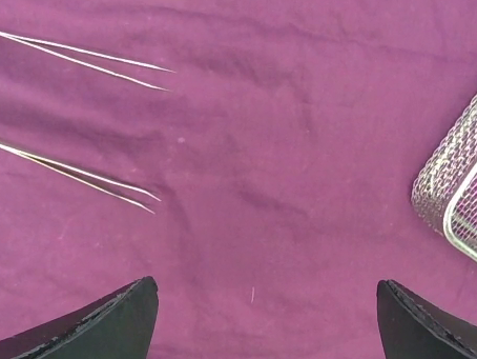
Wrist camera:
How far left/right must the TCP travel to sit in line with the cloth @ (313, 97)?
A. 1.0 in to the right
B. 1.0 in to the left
A.
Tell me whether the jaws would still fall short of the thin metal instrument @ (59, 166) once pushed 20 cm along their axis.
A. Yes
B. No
B.
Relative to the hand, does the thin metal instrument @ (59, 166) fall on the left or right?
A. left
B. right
A.
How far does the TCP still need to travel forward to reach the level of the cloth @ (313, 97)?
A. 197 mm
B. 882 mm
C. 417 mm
A.
